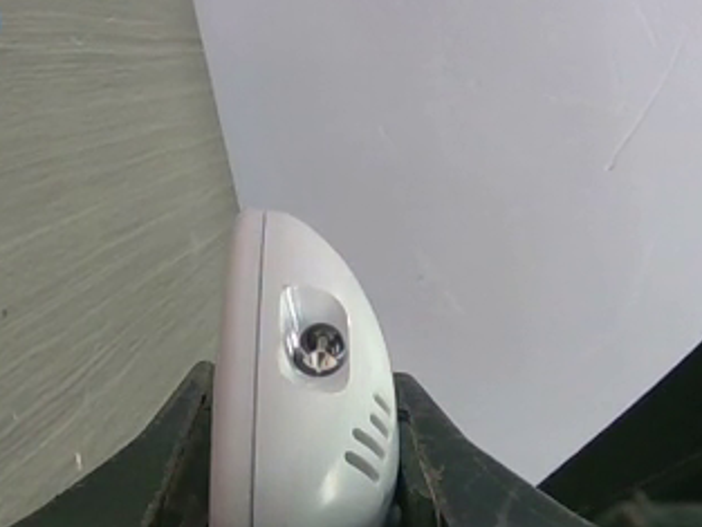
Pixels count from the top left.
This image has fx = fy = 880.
**Question:** How far back from the lens is the spot at pixel [496, 418]?
1) 0.076 metres
2) 0.166 metres
3) 0.784 metres
4) 0.361 metres
**Answer:** 3

**Question:** the depth at the spot at pixel [658, 337]?
1) 0.095 metres
2) 0.751 metres
3) 0.189 metres
4) 0.377 metres
**Answer:** 2

**Question:** Find the depth of the spot at pixel [570, 274].
1) 1.120 metres
2) 0.747 metres
**Answer:** 2

**Question:** Is the spot at pixel [57, 7] nearer to the camera than the spot at pixel [279, 171], or the other way round?
1) the spot at pixel [279, 171]
2) the spot at pixel [57, 7]
**Answer:** 2

**Question:** How far does the camera sit from the spot at pixel [355, 223]?
1) 1.574 metres
2) 0.755 metres
**Answer:** 2

**Question:** What's the as-the-crow-flies distance from the spot at pixel [368, 88] to the spot at pixel [570, 274]?
1) 0.051 metres
2) 0.108 metres
3) 0.230 metres
4) 0.490 metres
**Answer:** 3

**Question:** What's the straight distance from the spot at pixel [57, 7] over to the spot at pixel [658, 337]?
1) 0.928 metres
2) 0.544 metres
**Answer:** 2

